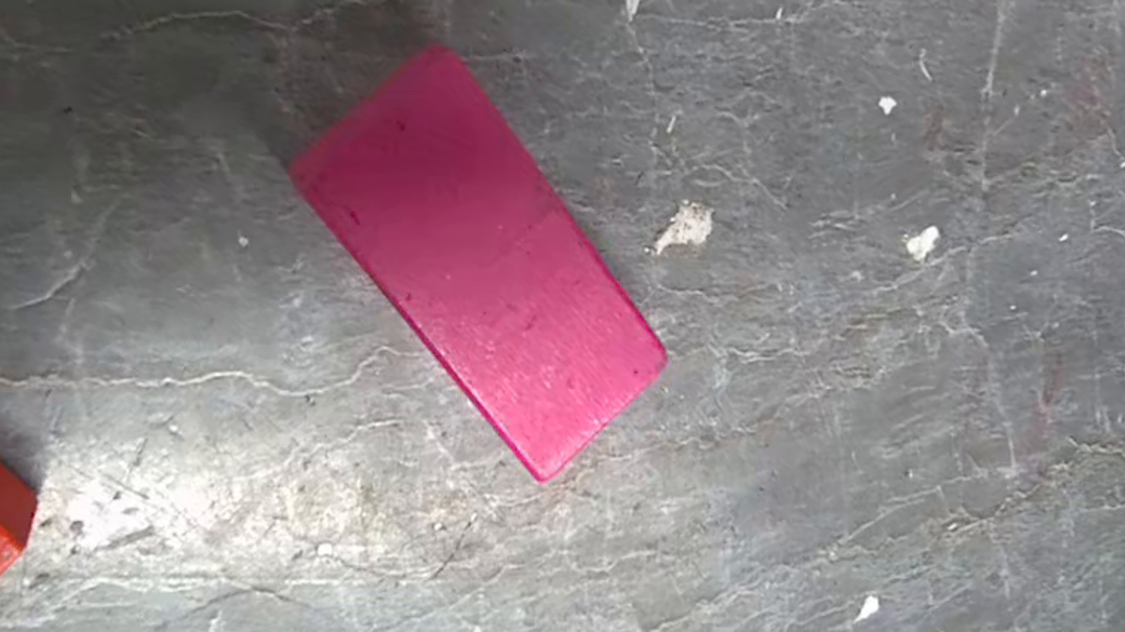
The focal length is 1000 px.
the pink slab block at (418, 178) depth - 5.6 in
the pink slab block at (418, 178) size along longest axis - 2.4 in
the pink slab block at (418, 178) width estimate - 1.1 in
